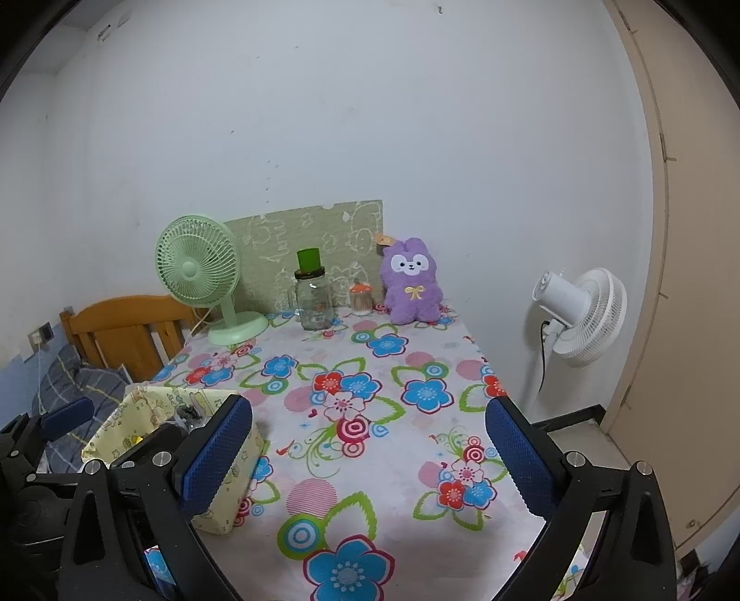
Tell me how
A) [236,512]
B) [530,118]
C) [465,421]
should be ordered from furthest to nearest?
[530,118] → [465,421] → [236,512]

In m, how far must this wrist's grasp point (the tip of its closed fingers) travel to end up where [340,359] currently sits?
0.422

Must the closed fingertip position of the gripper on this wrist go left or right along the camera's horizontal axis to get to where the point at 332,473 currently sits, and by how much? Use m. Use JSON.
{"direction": "left", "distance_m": 0.043}

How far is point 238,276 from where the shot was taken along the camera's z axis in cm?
58.4

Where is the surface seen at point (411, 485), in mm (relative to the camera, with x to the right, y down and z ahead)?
(49, 190, 279)

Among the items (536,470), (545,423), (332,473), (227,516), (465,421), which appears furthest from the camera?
(545,423)

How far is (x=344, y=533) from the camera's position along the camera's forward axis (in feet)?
0.748

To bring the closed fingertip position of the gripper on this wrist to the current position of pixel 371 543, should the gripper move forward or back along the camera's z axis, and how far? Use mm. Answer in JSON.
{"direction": "forward", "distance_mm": 86}

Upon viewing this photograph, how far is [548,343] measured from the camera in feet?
2.234

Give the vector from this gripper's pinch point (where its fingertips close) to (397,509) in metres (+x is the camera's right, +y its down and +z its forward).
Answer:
(0.031, 0.168, 0.122)

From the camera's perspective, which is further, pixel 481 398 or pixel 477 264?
pixel 477 264

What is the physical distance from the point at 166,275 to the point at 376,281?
0.545m

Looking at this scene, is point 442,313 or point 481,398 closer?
point 481,398

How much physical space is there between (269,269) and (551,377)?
1.088m

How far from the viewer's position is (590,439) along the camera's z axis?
0.957 meters

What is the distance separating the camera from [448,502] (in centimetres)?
25.1

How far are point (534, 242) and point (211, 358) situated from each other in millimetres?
929

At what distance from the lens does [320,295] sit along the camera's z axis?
0.652 meters

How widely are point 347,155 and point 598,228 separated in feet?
2.755

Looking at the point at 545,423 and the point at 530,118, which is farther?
the point at 545,423

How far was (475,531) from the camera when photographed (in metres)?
0.211

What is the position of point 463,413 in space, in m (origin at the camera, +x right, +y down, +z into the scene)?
(0.138, 0.138, 0.378)

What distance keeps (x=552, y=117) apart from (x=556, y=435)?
1.306 m

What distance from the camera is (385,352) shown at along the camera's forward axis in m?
0.554

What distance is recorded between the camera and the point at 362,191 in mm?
684

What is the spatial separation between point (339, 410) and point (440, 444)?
158 millimetres

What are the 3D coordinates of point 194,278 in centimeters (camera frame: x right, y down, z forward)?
(-37.2, -8.2, 52.7)
